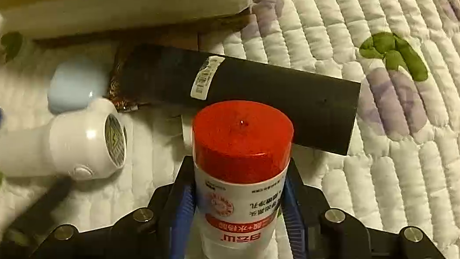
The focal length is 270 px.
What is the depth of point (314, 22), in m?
0.177
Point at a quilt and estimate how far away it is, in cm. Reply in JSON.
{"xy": [42, 204], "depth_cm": 9.8}
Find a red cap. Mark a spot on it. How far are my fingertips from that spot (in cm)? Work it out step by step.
Where the fingertips would meet: at (240, 168), depth ≈ 12.9 cm
Red cap: at (241, 180), depth ≈ 8.3 cm
Forward = object depth − fingertip depth = 8.3 − 12.9 = -4.6 cm
Right of the fingertips ≈ 0.0 cm
Down from the fingertips ≈ -0.9 cm
Straight-line distance = √(forward² + right² + down²) = √((-4.6)² + 0.0² + (-0.9)²) = 4.7 cm
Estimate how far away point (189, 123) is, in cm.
15.5
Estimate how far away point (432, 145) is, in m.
0.124
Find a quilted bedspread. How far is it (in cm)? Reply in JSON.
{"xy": [413, 62], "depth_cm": 14.5}
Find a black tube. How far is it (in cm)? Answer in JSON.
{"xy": [238, 93], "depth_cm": 14.0}
